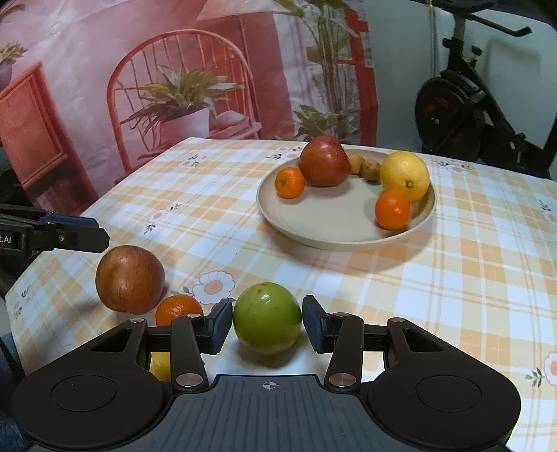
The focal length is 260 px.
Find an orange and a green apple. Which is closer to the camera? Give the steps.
Orange: at (289, 181), depth ≈ 28.6 cm
Green apple: at (267, 314), depth ≈ 13.3 cm
Comparison: 13.3 < 28.6
Closer to the camera: green apple
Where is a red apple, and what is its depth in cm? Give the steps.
Position in the image: (323, 163)
Endpoints: (310, 139), (336, 185)
Apparent span = √((336 - 310)² + (185 - 139)²) = 53 px
True span ≈ 6.0 cm
Depth = focal length · true span / apparent span = 260 · 6.0 / 53 = 29.4 cm
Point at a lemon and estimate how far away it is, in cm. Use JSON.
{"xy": [403, 171], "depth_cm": 22.4}
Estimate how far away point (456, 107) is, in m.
0.82
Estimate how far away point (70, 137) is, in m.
0.51
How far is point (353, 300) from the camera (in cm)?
19.0
